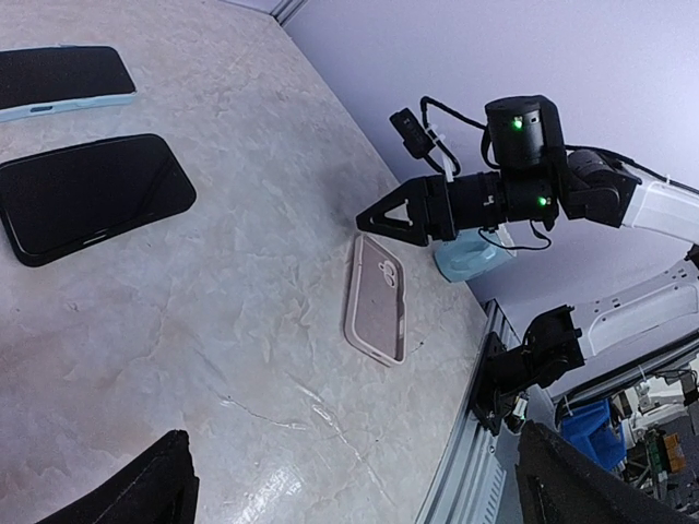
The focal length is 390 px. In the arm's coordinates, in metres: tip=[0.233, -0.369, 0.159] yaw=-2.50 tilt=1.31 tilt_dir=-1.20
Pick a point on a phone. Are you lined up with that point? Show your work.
Phone: at (47, 81)
Going straight down, the gripper lands at: (164, 486)
Offset right in the picture ≈ -0.199 m
Offset up in the picture ≈ 0.223 m
Picture right, in the arm's axes = (cos(yaw), sin(yaw)) = (cos(-2.50), sin(-2.50)) = (-0.801, -0.598)
Picture up, in the arm's axes = (-sin(yaw), cos(yaw)) = (0.598, -0.801)
Move = offset right · picture right + offset up · picture up = -0.199 · (-0.801, -0.598) + 0.223 · (0.598, -0.801) = (0.293, -0.060) m
New position = tip + move = (0.233, -0.369) + (0.293, -0.060) = (0.526, -0.429) m
Length of the move = √(0.293² + (-0.060)²) = 0.299 m
Lined up (within 0.02 m)? 0.299 ≥ 0.02, so no
